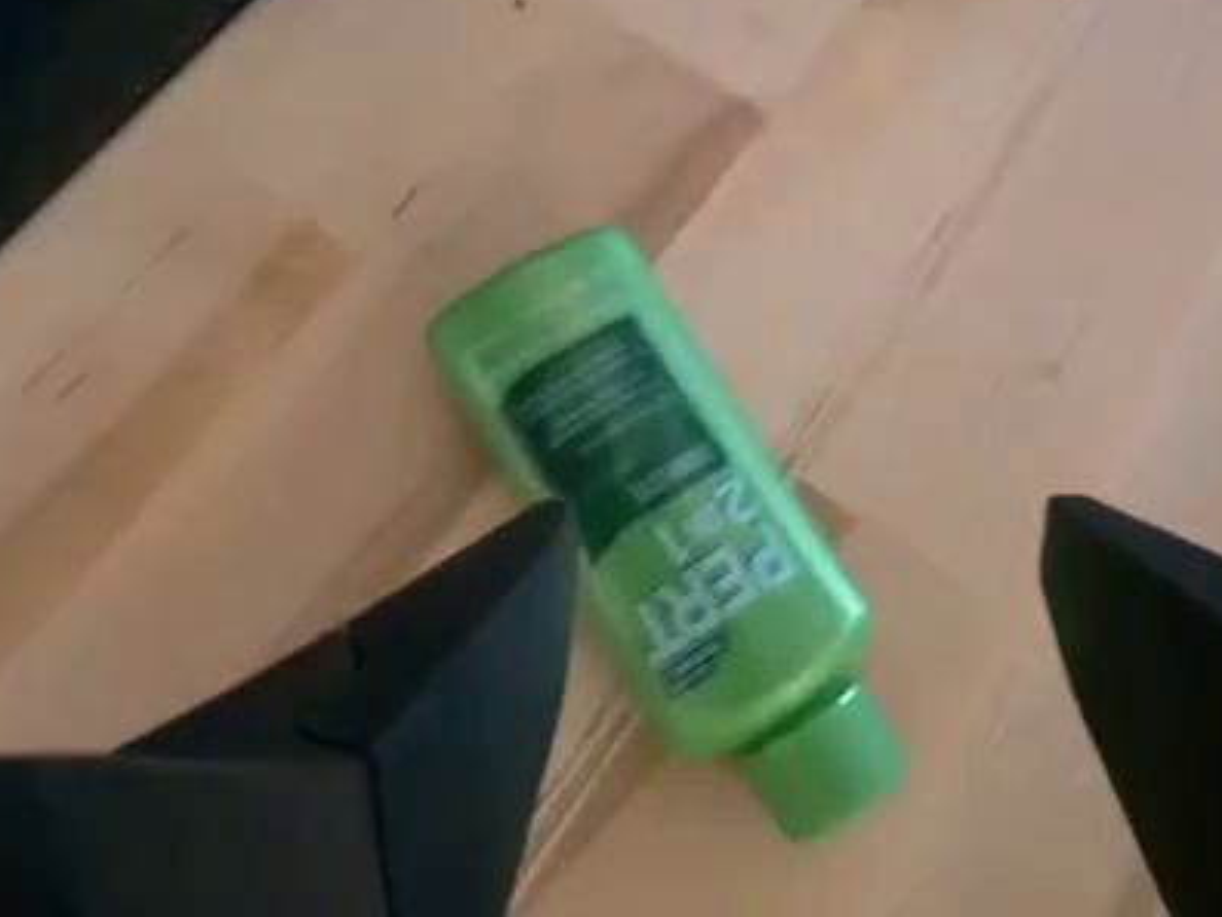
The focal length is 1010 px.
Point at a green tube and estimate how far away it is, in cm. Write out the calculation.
Location: (612, 424)
Opposite edges: (509, 270), (855, 814)
Size in the image = sqrt((855 - 509)^2 + (814 - 270)^2) = 645 px
Physical size ≈ 9.9 cm
Distance from the camera = focal length * physical size / size in the image = 1010 * 9.9 / 645 = 15.5 cm
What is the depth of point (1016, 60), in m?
0.21
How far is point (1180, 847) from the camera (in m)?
0.08
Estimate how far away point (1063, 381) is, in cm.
18.9
